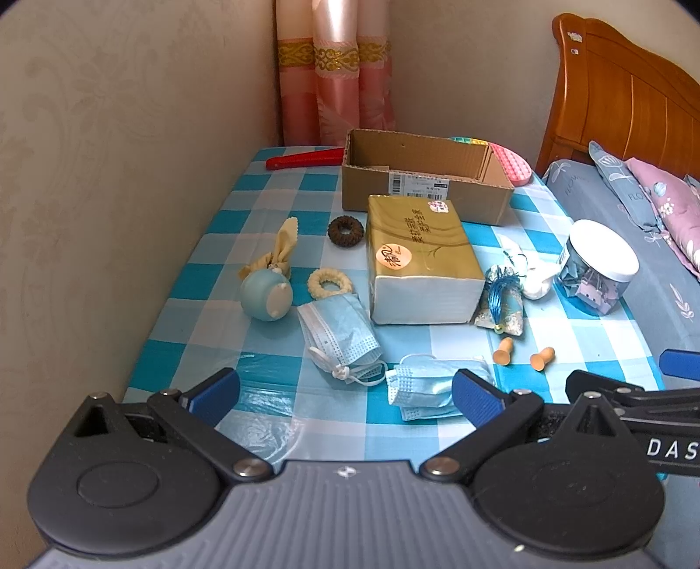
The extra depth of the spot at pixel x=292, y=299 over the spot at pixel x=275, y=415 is 84 millimeters.
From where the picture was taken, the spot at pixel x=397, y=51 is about 932 millimeters away.
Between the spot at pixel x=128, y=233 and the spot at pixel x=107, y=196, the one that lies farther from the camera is the spot at pixel x=128, y=233.
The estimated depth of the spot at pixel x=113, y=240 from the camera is 224 millimeters.
